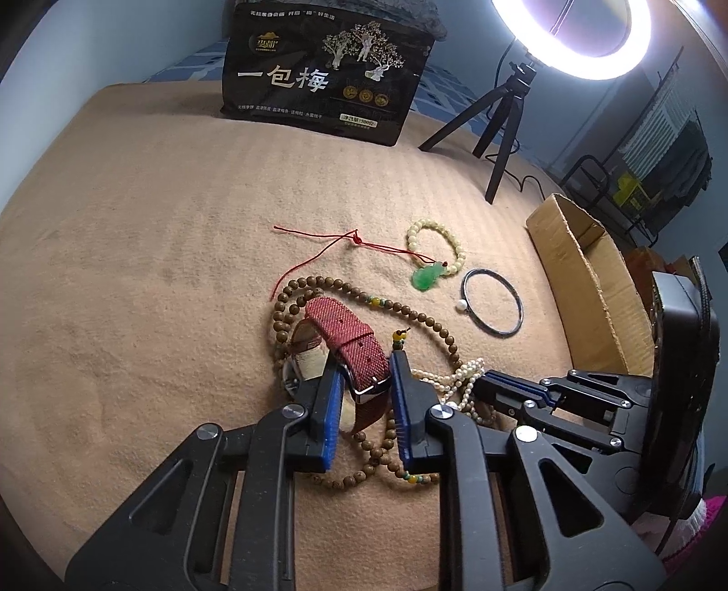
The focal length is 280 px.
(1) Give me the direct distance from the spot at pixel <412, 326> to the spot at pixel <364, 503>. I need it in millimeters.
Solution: About 124 millimeters, straight-line.
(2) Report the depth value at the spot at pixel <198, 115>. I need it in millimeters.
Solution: 260 millimeters from the camera.
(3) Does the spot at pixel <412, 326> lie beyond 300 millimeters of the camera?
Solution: No.
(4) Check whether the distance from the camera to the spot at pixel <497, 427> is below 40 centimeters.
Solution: Yes.
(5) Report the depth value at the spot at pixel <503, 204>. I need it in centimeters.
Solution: Roughly 35.6 centimeters from the viewpoint.
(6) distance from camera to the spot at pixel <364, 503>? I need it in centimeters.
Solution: 12.3 centimeters or so.
